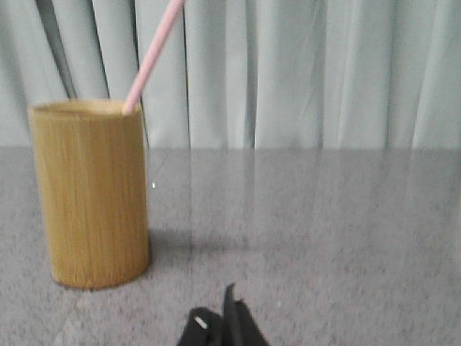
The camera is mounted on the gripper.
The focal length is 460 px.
Operator: If this photo were flipped top-to-bottom, on which side of centre would the bamboo cylinder at (x=88, y=145) be: right or left?
Robot: left
Operator: Ranked by vertical place in the image, with rank 1 nearest the top edge, which of the bamboo cylinder at (x=88, y=145) or the thin pale pink chopstick at (x=168, y=25) has the lower-numbered rank?
Robot: the thin pale pink chopstick
Operator: A robot computes the horizontal offset from the bamboo cylinder at (x=88, y=145) to the thin pale pink chopstick at (x=168, y=25) in image pixels, with x increasing rightward. Is that offset negative or positive?
Robot: positive
